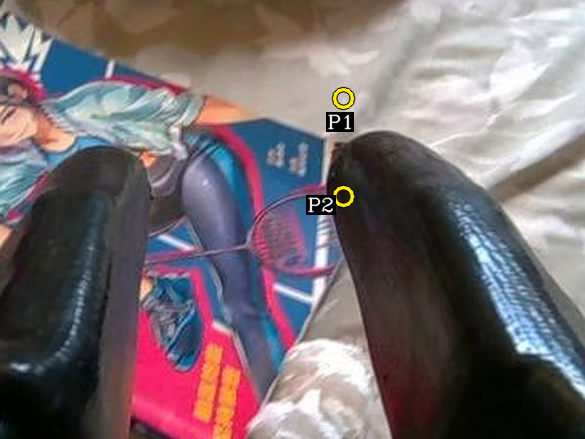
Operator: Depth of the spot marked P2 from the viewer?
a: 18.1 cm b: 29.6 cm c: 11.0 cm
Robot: c
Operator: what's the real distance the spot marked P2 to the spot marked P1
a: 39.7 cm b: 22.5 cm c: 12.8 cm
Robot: b
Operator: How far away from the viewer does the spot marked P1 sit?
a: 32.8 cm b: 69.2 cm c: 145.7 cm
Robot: a
